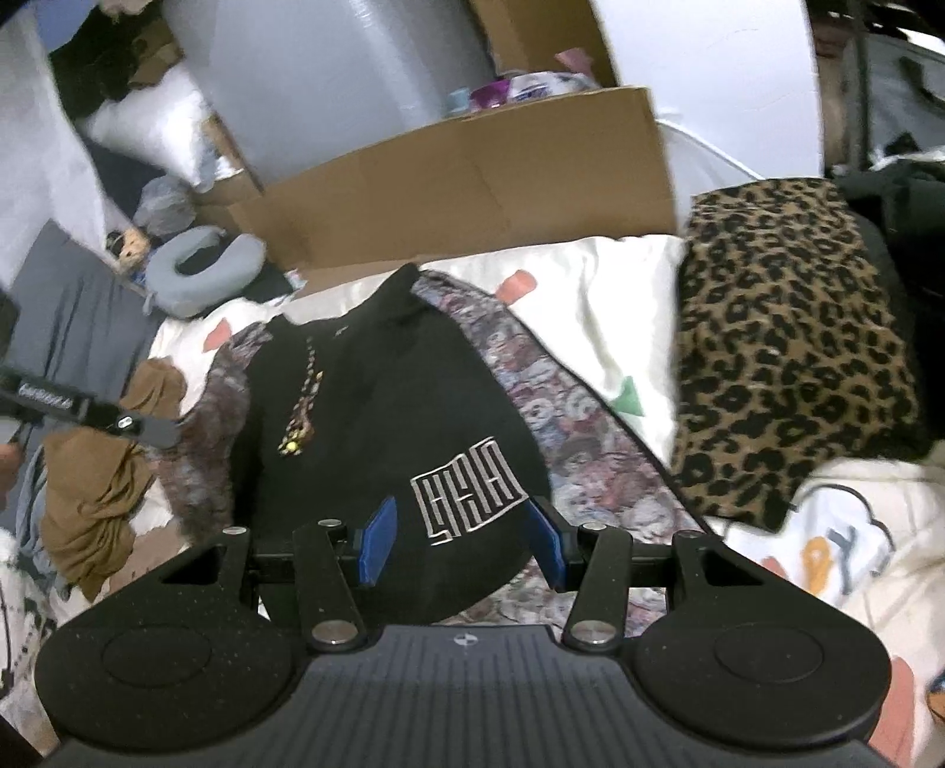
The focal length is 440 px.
### Test: the white stitched logo at (471, 491) width greater than 6 centimeters?
yes

### Which is the more distant of the white stitched logo at (471, 491) and the leopard-print garment at (795, 374)?
the white stitched logo

### how far apart the leopard-print garment at (795, 374) and the white stitched logo at (471, 491)
approximately 27.7 centimeters

